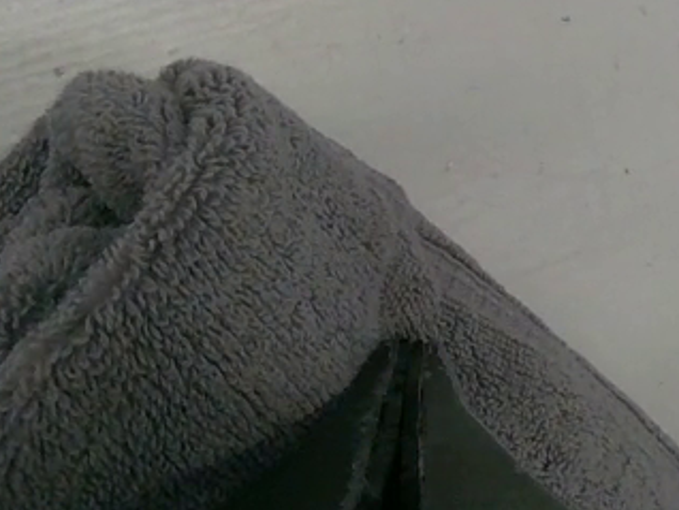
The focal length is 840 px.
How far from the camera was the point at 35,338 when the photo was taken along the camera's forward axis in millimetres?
117

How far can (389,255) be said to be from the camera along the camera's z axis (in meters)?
0.15

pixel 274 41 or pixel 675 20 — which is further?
pixel 675 20

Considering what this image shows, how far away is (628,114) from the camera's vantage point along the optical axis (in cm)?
23.8

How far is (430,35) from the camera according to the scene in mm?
210

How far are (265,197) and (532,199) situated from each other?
11.4cm

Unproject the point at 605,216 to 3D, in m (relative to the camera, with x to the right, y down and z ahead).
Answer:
(0.078, -0.011, 0.236)

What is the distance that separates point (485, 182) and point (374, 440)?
0.431ft

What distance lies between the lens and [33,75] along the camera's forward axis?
6.90 inches

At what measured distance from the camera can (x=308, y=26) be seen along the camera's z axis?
0.20 m

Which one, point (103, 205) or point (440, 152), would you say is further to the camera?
point (440, 152)

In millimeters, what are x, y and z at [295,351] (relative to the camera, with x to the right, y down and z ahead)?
(-6, 14, 127)

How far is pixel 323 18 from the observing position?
7.82 inches

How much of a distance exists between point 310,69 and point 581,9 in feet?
0.28

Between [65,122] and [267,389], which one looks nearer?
[267,389]

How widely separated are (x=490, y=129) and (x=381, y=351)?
0.10 meters

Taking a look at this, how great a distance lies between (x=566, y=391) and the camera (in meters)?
0.16

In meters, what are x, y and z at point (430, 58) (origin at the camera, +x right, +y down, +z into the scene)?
(0.023, -0.050, 0.211)

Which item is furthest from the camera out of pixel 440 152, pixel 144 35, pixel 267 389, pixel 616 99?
pixel 616 99

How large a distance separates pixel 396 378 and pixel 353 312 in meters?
0.02

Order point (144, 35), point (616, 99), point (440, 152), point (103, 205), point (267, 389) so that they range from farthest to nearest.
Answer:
point (616, 99), point (440, 152), point (144, 35), point (103, 205), point (267, 389)

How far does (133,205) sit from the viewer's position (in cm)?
13.8

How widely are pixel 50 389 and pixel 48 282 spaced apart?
25 mm
